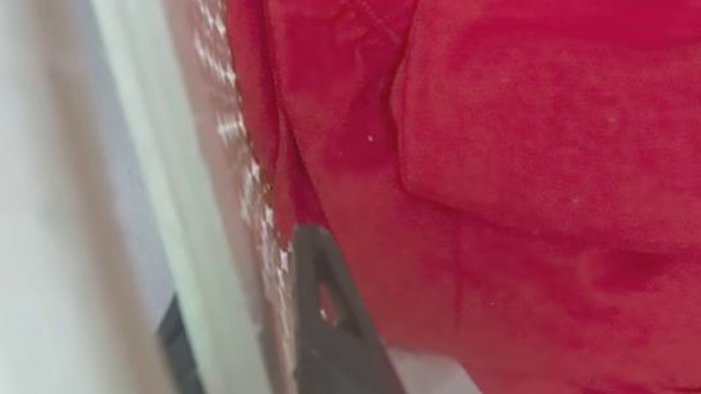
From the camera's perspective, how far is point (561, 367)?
0.20 m

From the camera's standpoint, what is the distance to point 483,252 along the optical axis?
7.72 inches

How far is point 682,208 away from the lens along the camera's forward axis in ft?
0.57

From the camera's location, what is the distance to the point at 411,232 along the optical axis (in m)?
0.19

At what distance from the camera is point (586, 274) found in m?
0.20

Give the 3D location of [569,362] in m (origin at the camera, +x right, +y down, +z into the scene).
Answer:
(0.065, 0.050, 0.197)

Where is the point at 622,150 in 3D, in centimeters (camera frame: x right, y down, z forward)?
(7.2, -1.2, 17.7)

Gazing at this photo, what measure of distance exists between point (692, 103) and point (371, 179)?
0.283 feet

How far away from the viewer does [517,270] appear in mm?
198

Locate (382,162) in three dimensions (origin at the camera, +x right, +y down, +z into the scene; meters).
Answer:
(0.009, -0.010, 0.187)

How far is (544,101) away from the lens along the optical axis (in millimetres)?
177

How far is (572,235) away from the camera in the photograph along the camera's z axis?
18.6 cm

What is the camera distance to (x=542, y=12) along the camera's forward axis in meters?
0.18
